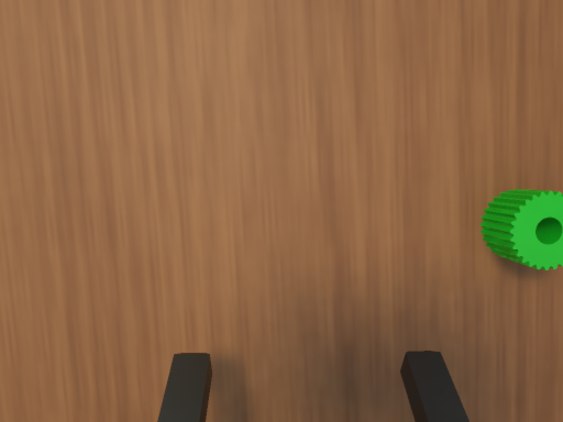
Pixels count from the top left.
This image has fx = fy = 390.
Q: The spot at x=471, y=343 to the gear @ x=519, y=225, how far in inches?
A: 1.9
Q: Range to the gear @ x=519, y=225 in inches?
A: 4.7
Q: Straight-line distance, the spot at x=1, y=262 to the spot at x=489, y=239 in inches?
A: 6.5
Q: how far away is the spot at x=489, y=239 from the camera in this shot
Use inches.
A: 5.2
Q: Not the pixel distance, the real one: how far is the spot at x=339, y=387 from the spot at x=33, y=255 in inches?
A: 4.5
Q: How far away from the viewer does the spot at x=156, y=118 sit in inches?
A: 5.1
Q: From this vantage point, how far off is the spot at x=33, y=255 in inches?
A: 5.2
